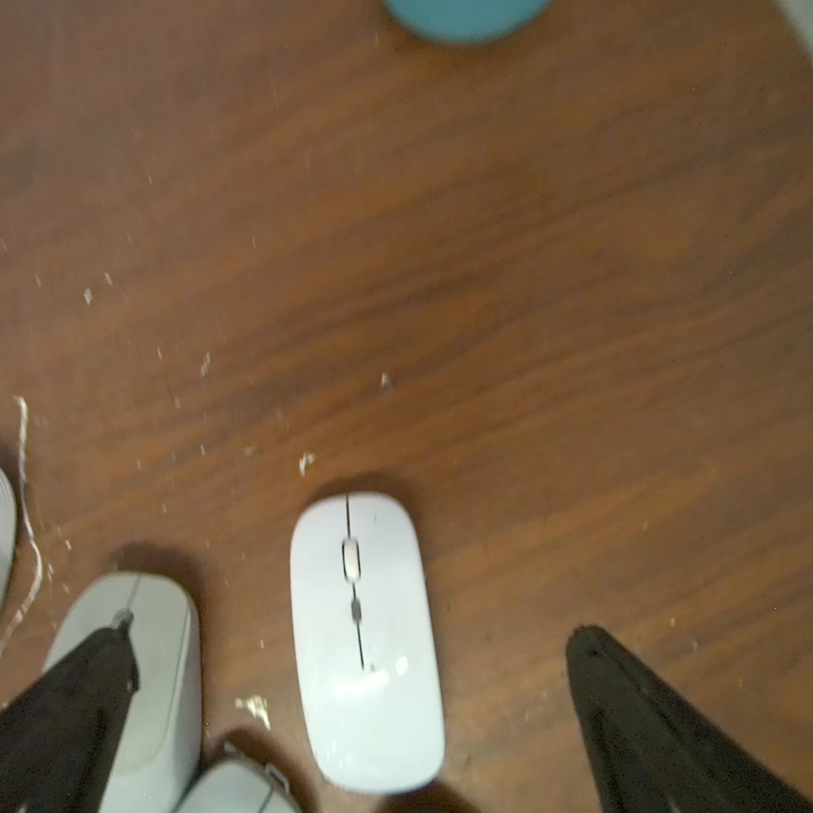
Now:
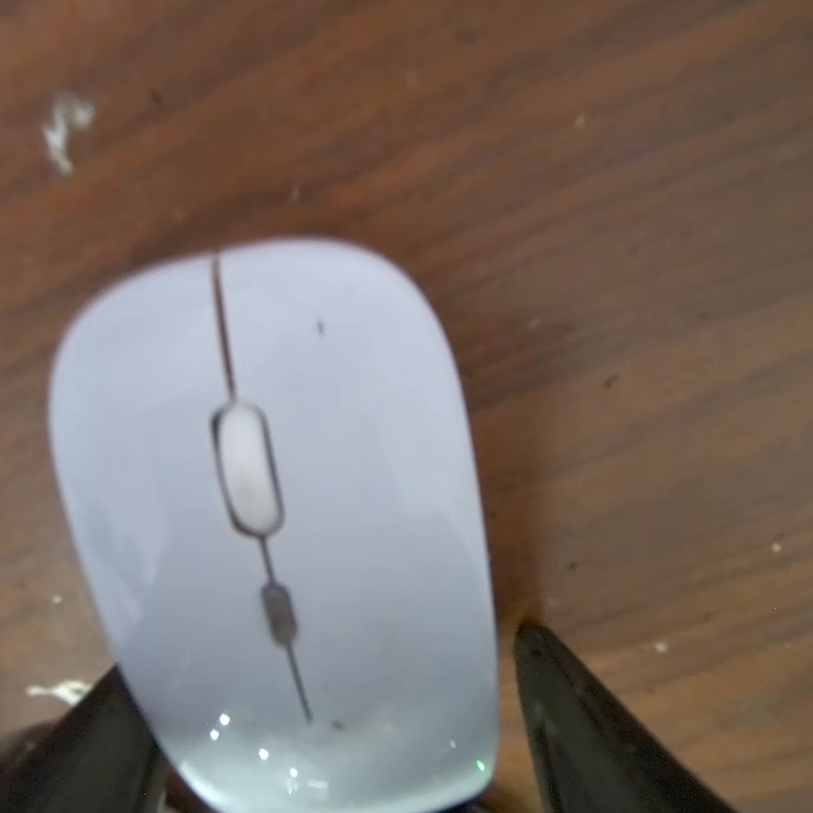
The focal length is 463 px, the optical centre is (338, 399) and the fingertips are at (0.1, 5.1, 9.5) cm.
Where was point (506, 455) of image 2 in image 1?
[434, 586]
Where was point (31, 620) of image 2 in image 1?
[247, 657]
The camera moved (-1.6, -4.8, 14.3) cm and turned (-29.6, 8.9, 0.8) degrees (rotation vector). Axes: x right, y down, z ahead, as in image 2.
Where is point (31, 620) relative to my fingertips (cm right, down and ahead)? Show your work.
Same point in image 1: (247, 657)
Lens distortion: small, but non-square pixels can throw off triangulation
Depth ≈ 9.3 cm
Right of the camera ≈ -6.2 cm
Down from the camera ≈ 4.2 cm
Offset = (right, down, depth) - fingertips = (-6.2, 4.2, 9.3) - (0.1, 5.1, 9.5) = (-6.3, -0.9, -0.2) cm
Between the fingers? no
